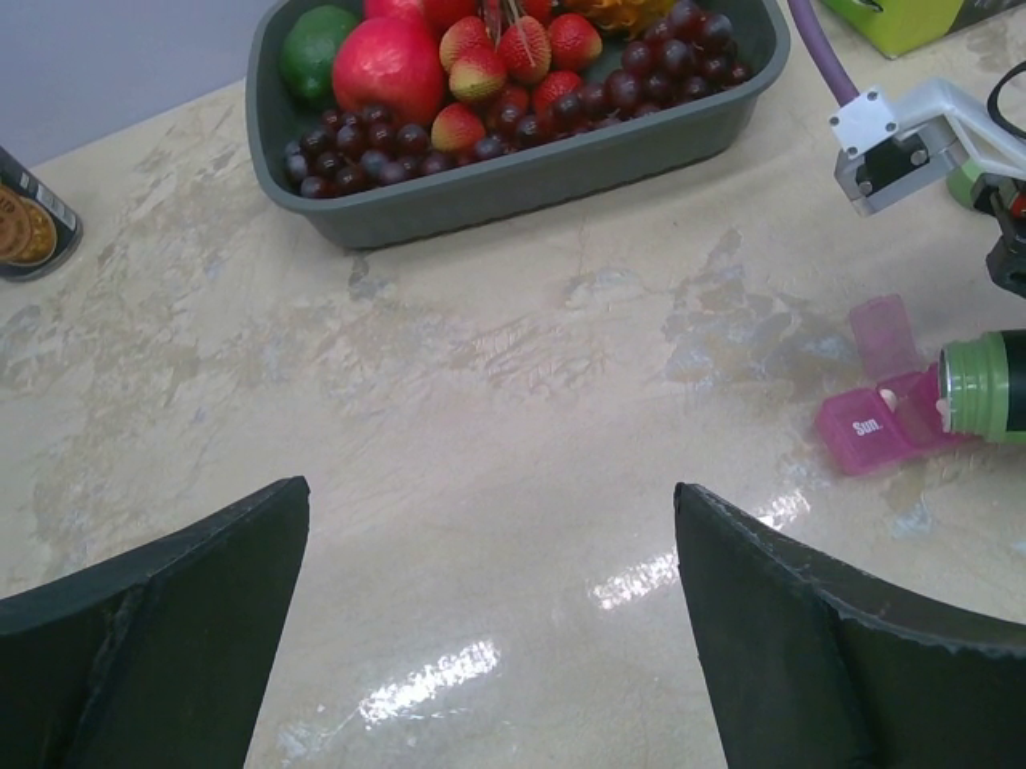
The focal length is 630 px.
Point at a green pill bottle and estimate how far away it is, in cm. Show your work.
Pixel: (981, 401)
Endpoints: (981, 337), (981, 436)
Size in pixels = 436 − 337 = 99 px
True size ≈ 4.3 cm
Distance from the camera = focal length × true size ÷ size in pixels = 630 × 4.3 ÷ 99 = 27.4 cm
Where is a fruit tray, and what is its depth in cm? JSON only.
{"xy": [529, 180], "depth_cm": 38.9}
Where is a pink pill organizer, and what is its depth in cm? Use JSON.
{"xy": [871, 433], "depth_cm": 30.1}
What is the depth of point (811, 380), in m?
0.34
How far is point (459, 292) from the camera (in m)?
0.41
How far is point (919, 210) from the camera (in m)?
0.38
